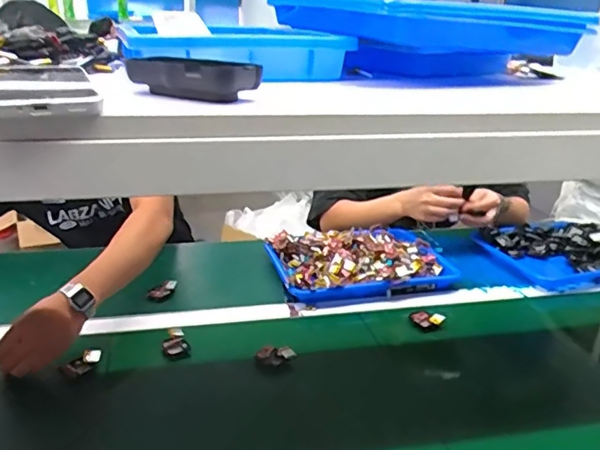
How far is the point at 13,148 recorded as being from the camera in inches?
13.24

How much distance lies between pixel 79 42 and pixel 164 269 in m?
0.627

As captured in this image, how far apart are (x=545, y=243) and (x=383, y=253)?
0.373 metres

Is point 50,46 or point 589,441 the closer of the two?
point 50,46

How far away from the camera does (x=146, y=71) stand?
16.26 inches

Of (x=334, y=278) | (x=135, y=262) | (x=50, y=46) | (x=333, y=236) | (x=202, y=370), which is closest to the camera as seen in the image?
(x=50, y=46)

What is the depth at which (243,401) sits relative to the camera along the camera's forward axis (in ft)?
2.460

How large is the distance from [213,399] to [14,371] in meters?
0.267

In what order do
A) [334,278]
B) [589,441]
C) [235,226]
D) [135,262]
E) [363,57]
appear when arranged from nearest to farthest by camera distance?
1. [363,57]
2. [589,441]
3. [135,262]
4. [334,278]
5. [235,226]

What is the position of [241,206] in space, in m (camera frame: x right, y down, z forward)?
(-0.282, -0.087, 2.563)

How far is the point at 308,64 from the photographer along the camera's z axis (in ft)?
1.723

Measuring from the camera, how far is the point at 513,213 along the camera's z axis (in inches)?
50.19

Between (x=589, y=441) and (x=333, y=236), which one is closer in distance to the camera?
(x=589, y=441)

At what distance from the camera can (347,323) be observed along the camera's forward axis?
3.057 feet

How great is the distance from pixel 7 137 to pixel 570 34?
52.3cm

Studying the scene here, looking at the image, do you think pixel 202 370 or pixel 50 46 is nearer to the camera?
pixel 50 46

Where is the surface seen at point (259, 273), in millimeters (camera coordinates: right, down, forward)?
(-86, 104, 1143)

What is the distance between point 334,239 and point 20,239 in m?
1.771

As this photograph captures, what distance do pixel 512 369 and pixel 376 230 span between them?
1475 mm

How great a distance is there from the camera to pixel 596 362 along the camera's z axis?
2.193 meters

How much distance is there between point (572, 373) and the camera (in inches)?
87.49

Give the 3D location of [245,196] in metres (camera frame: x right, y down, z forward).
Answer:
(-0.254, -0.133, 2.513)

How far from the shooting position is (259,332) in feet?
2.911
